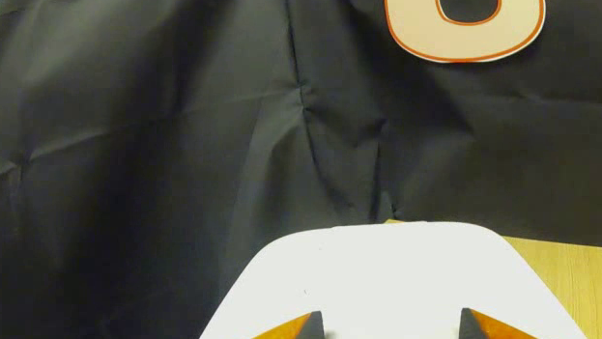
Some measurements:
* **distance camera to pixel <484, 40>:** 10.2 in
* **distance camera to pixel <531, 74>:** 9.1 in
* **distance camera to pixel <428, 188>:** 14.3 in
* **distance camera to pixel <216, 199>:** 20.4 in
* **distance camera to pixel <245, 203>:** 20.8 in
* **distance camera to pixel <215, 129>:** 19.7 in
